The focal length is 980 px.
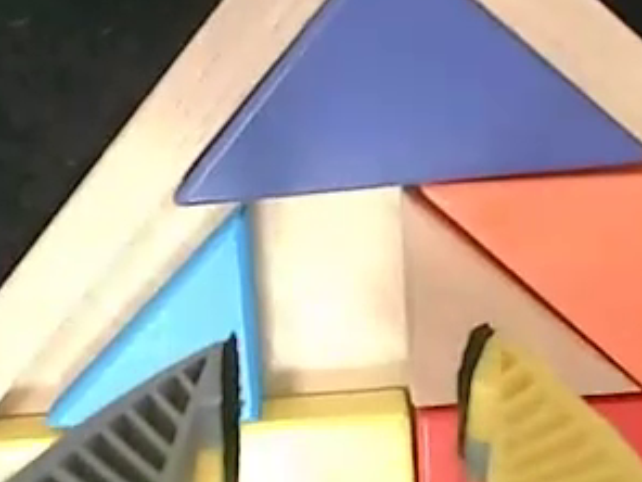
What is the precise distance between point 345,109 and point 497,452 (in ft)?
0.168

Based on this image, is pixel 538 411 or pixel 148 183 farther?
pixel 148 183

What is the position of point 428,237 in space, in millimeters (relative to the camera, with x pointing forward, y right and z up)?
(143, 15, 0)

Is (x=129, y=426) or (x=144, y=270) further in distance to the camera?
(x=144, y=270)

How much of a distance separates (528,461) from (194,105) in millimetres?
65

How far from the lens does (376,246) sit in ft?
0.480

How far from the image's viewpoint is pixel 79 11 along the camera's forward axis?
0.450 ft

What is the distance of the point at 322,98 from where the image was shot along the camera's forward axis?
0.440 ft

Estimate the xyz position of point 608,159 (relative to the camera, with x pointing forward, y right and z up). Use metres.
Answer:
(0.137, 0.040, 0.011)

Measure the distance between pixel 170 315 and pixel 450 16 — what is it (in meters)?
0.059

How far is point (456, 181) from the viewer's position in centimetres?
13.9

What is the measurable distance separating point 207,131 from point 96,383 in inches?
1.72

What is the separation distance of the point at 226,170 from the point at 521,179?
0.041m

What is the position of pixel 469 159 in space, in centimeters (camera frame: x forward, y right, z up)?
(13.7, 2.1, 1.1)

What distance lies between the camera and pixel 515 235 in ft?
0.465

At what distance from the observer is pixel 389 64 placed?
13.2 cm

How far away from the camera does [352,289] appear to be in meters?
0.149

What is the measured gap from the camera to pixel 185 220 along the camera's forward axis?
145mm

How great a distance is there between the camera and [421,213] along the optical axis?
142mm

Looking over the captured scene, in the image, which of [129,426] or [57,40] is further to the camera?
[57,40]

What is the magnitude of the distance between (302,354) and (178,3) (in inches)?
2.22
